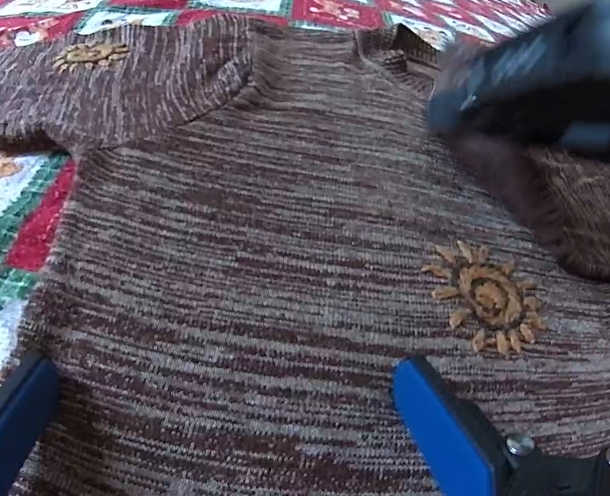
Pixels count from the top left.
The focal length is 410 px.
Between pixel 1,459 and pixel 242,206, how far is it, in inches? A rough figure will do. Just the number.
5
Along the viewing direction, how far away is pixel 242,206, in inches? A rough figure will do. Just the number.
6
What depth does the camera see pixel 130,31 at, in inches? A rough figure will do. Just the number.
10
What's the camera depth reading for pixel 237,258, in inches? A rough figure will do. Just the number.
5
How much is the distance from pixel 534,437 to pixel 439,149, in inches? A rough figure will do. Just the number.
6
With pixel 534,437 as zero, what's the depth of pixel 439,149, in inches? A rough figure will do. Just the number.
4
